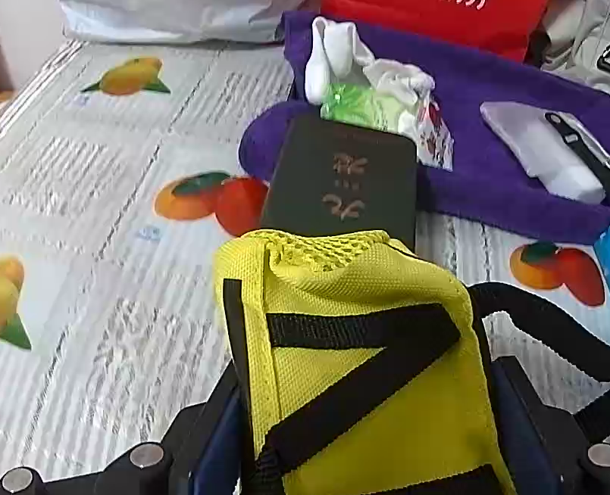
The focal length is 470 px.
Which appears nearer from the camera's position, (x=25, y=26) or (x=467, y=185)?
(x=467, y=185)

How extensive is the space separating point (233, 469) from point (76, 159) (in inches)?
11.90

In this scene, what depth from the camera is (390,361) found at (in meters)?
0.102

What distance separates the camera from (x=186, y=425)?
0.088 metres

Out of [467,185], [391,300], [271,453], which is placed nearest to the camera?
[271,453]

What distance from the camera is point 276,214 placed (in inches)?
8.91

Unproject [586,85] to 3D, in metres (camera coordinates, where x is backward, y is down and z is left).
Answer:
(-0.425, -0.184, -0.306)

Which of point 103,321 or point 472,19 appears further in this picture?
point 472,19

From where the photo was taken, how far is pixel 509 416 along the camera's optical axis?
0.290ft

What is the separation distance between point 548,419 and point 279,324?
0.206 ft

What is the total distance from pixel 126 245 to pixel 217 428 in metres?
0.217

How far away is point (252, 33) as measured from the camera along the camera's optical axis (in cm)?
41.5

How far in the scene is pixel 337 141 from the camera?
0.262 metres

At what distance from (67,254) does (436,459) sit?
0.253m

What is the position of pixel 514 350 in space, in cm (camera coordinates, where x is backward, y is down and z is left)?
(-26.0, 6.4, -12.7)

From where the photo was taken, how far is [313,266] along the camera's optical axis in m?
0.114

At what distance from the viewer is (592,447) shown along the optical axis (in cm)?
6.6

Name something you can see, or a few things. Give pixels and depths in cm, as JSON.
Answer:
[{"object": "yellow pouch", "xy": [367, 401], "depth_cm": 9.8}, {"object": "purple towel", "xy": [495, 149], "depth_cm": 37.1}, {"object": "bed", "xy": [26, 190], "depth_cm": 29.6}, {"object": "dark green box", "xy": [340, 182], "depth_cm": 24.2}]
